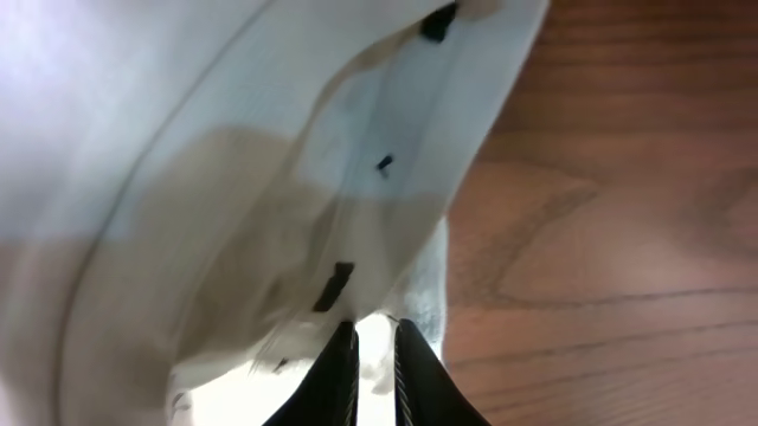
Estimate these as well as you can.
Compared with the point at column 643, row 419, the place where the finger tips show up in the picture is higher.
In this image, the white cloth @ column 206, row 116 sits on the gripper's left.
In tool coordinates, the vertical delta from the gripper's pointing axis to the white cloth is 5 centimetres up.
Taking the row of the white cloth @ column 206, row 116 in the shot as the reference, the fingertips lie below it.
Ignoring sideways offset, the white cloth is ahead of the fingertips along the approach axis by 2 centimetres.
